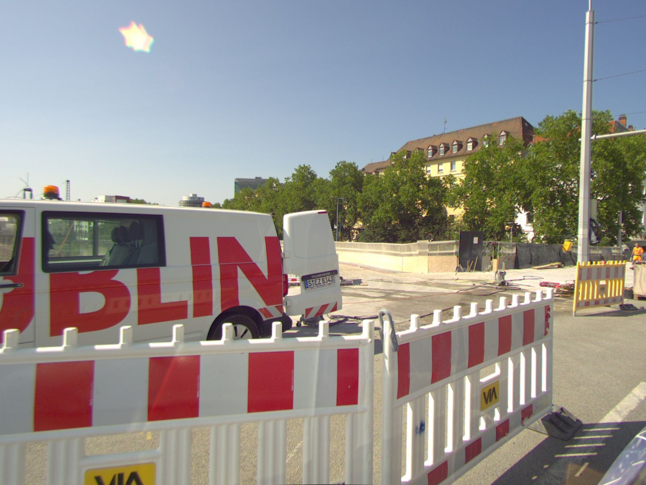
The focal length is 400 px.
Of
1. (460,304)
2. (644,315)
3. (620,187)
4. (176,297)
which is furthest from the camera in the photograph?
(620,187)

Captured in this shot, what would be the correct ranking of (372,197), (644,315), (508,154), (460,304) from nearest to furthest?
(644,315)
(460,304)
(508,154)
(372,197)

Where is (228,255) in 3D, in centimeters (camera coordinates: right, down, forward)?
(-117, 16, 502)

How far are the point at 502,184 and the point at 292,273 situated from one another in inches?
1968

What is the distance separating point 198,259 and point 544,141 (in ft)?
168

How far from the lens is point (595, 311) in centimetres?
865

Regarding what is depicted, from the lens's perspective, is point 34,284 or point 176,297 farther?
point 176,297

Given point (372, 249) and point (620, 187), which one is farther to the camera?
point (620, 187)

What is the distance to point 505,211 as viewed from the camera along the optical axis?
48.0 metres

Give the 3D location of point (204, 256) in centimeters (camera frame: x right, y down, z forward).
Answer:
(-142, 16, 483)

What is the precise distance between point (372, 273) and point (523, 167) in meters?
36.7

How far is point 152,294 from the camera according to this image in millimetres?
4362

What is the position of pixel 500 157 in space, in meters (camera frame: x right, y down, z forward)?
(22.78, -10.53, 51.19)

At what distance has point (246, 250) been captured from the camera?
204 inches

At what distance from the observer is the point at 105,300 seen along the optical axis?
4088 mm

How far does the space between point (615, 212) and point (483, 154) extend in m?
15.8

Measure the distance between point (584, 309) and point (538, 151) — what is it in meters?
44.1

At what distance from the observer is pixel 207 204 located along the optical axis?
20.1 feet

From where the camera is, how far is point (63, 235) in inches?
163

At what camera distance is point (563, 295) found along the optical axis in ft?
39.0

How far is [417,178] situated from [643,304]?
183 feet

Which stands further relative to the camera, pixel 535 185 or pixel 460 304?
pixel 535 185

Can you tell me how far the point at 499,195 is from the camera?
49.8 metres
